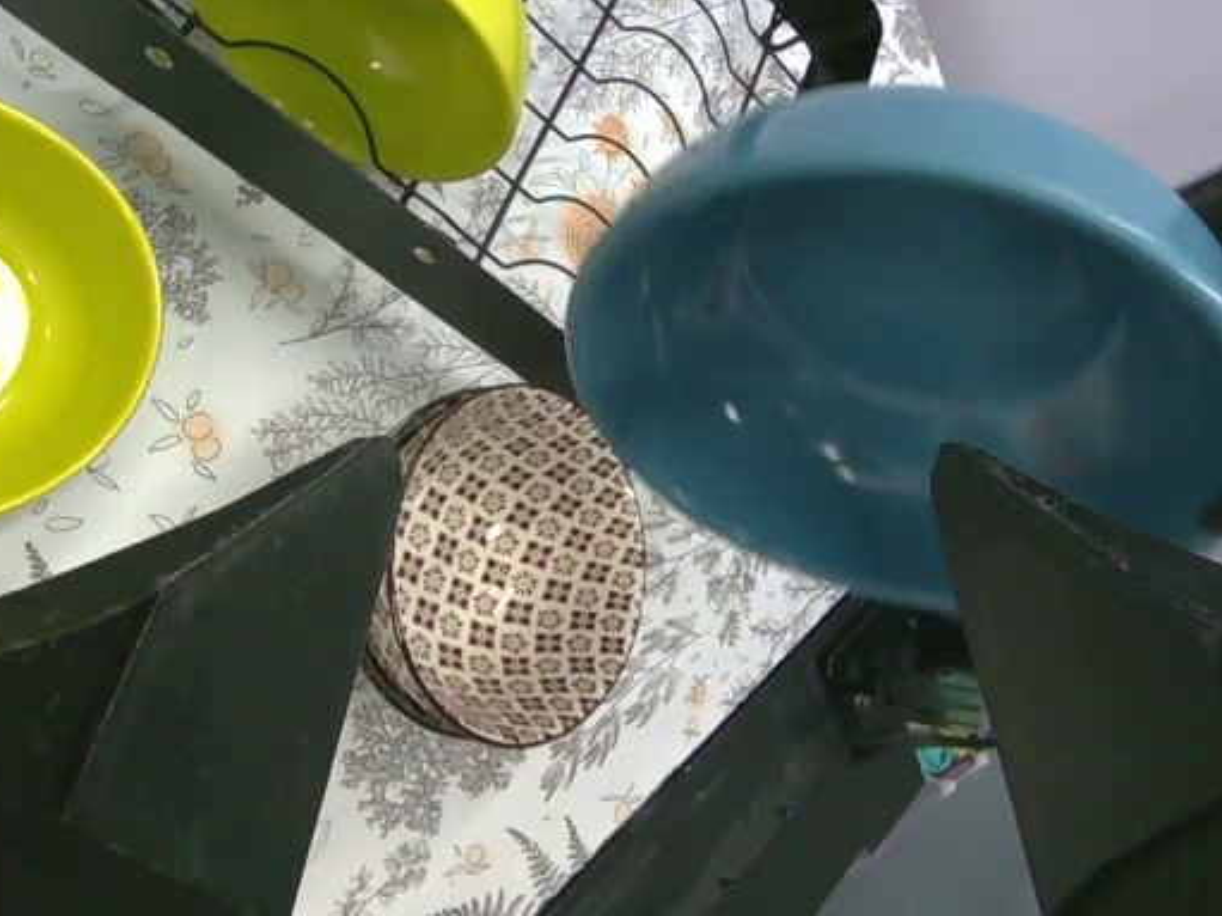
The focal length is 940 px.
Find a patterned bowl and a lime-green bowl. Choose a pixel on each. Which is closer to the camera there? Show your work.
Patterned bowl: at (503, 630), depth ~ 34.5 cm
Lime-green bowl: at (46, 307), depth ~ 27.4 cm
Comparison: 27.4 < 34.5
Closer to the camera: lime-green bowl
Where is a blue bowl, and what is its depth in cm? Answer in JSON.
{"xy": [874, 276], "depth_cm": 17.9}
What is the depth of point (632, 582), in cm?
34.8
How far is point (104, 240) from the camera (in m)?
0.263
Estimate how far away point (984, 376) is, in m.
0.184
